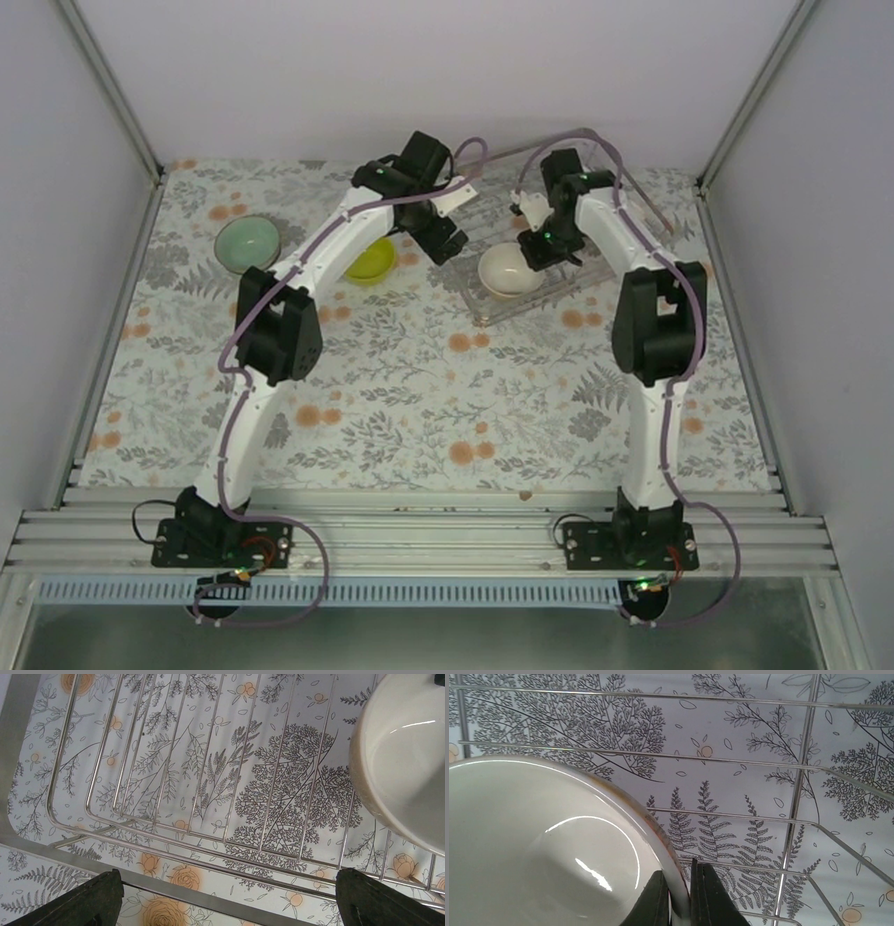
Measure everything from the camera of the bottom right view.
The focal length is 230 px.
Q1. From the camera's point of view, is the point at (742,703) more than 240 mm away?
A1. No

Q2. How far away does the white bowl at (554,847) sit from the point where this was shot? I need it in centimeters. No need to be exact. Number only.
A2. 13

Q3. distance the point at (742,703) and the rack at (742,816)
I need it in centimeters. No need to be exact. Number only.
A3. 7

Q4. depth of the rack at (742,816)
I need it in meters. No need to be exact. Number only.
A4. 0.15

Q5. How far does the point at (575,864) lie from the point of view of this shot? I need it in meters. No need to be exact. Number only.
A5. 0.13

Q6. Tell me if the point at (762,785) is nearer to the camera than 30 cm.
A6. Yes

